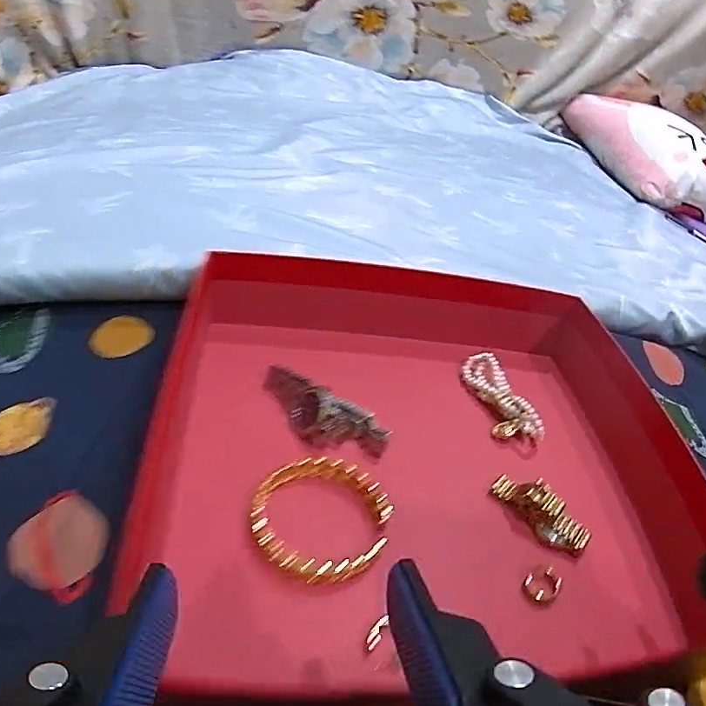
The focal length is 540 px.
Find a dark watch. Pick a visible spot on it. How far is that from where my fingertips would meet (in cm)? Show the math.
Where the fingertips would meet: pixel (278, 572), depth ≈ 13.1 cm
Dark watch: pixel (325, 409), depth ≈ 24.9 cm
Forward = object depth - fingertip depth = 24.9 - 13.1 = 11.8 cm
Right of the fingertips ≈ 2.2 cm
Down from the fingertips ≈ -4.6 cm
Distance = sqrt(forward^2 + right^2 + down^2) = sqrt(11.8^2 + 2.2^2 + (-4.6)^2) = 12.9 cm
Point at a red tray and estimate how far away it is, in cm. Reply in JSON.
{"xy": [662, 422], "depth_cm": 22.1}
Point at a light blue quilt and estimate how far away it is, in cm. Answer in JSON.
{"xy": [280, 163], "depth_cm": 46.5}
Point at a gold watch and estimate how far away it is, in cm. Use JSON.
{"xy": [539, 523], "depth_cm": 22.2}
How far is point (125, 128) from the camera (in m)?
0.546
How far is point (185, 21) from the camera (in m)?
0.782
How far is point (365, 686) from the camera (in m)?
0.171
